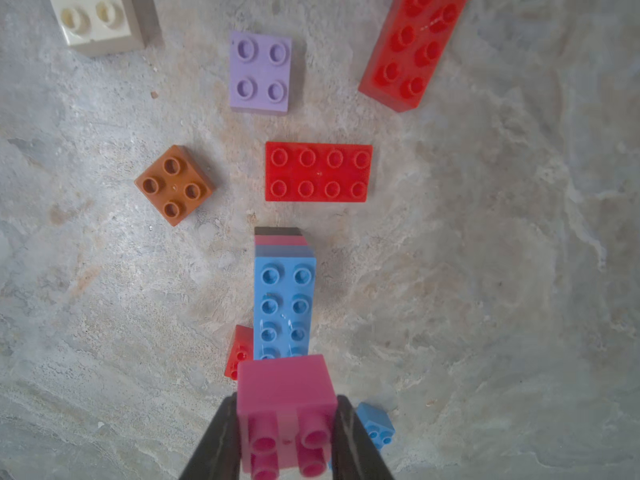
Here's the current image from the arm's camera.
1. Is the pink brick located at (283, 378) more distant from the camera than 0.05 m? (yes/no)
Yes.
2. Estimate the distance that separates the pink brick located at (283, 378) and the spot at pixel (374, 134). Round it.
Approx. 0.16 m.
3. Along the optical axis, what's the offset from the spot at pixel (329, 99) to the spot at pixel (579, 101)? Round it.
Approx. 0.04 m.
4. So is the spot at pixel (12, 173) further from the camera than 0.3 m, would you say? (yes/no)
No.
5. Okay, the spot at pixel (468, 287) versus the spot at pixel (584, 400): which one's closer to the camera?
The spot at pixel (468, 287).
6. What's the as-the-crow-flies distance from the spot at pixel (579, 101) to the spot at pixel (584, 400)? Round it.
Approx. 0.29 m.
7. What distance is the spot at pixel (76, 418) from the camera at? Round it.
Approx. 0.19 m.
